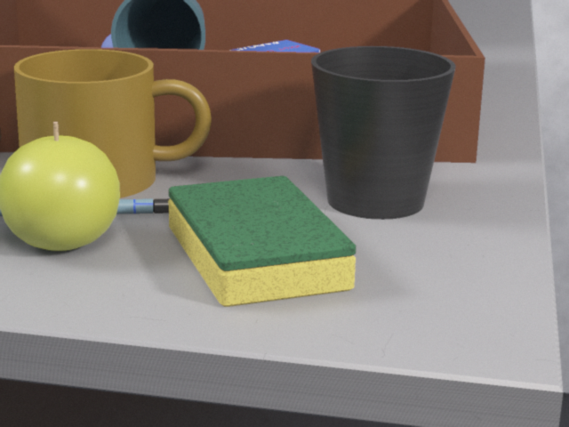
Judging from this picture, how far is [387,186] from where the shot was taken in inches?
26.98

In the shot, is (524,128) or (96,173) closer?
(96,173)

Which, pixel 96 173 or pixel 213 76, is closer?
pixel 96 173

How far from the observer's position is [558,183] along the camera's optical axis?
2109 millimetres

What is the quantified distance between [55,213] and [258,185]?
0.409ft

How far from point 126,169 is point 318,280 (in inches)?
7.20

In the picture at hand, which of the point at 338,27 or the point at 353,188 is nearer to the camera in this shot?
the point at 353,188

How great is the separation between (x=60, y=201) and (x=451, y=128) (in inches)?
11.87

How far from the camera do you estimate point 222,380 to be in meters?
0.54

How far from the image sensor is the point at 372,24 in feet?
3.35

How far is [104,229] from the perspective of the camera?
63.6 cm

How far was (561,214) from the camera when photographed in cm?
212.9

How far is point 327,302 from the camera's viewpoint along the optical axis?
23.17 inches

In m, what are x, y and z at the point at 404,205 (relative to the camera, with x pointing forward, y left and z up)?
(0.696, -0.073, 0.005)

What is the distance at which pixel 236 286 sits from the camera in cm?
57.6

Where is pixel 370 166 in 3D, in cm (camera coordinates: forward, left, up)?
(68.0, -5.1, 2.8)
